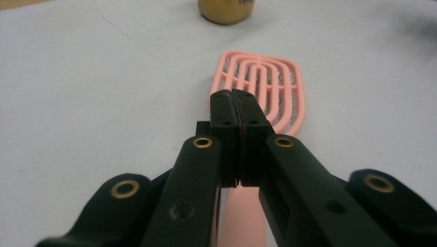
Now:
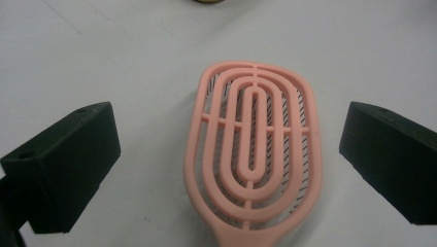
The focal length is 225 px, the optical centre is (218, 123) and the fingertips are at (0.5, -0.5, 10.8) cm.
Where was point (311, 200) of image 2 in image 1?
[300, 121]
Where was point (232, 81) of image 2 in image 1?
[242, 61]
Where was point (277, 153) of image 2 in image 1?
[274, 99]
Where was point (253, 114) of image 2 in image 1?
[257, 78]
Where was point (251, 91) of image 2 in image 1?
[256, 67]
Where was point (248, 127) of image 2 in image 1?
[253, 85]
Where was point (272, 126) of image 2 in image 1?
[270, 85]
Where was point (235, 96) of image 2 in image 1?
[244, 68]
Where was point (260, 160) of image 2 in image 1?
[262, 102]
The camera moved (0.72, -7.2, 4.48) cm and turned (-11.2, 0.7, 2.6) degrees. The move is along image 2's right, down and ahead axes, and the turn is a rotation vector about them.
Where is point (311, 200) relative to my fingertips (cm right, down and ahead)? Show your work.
In image 1: (300, 121)
Lens distortion: small
Without the rotation = (300, 121) rotated by (11.2, -0.7, -2.6) degrees = (298, 73)
Parallax in y = 73 - 200 = -127 px
Pixels from centre = 73 - 123 = -50 px
Depth = (focal length * move down - pixels from centre * move ahead) / parallax = (225 * (-7.2) - (-50) * 4.48) / (-127) = (-1620 - (-224)) / (-127) = -1396 / (-127) = 11.0 cm
Right of the camera = (x - centre x) * depth / focal length = (311 - 218) * 11.0 / 225 = 4.5 cm
Down from the camera = (y - centre y) * depth / focal length = (200 - 123) * 11.0 / 225 = 3.8 cm
From the fingertips = (right, down, depth) - fingertips = (4.5, 3.8, 11.0) - (0.5, -0.5, 10.8) = (4.0, 4.3, 0.2) cm
Between the fingers? no
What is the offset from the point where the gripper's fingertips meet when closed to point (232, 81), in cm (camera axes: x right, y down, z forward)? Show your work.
In image 1: (242, 61)
Lens distortion: small
Without the rotation = (242, 61) rotated by (11.2, -0.7, -2.6) degrees = (237, 9)
Parallax in y = 9 - 81 = -72 px
Pixels from centre = 9 - 123 = -114 px
Depth = (focal length * move down - pixels from centre * move ahead) / parallax = (225 * (-7.2) - (-114) * 4.48) / (-72) = (-1620 - (-510.72)) / (-72) = -1109.28 / (-72) = 15.4 cm
Right of the camera = (x - centre x) * depth / focal length = (232 - 218) * 15.4 / 225 = 1.0 cm
Down from the camera = (y - centre y) * depth / focal length = (81 - 123) * 15.4 / 225 = -2.9 cm
From the fingertips = (right, down, depth) - fingertips = (1.0, -2.9, 15.4) - (0.5, -0.5, 10.8) = (0.5, -2.4, 4.6) cm
Between the fingers? no
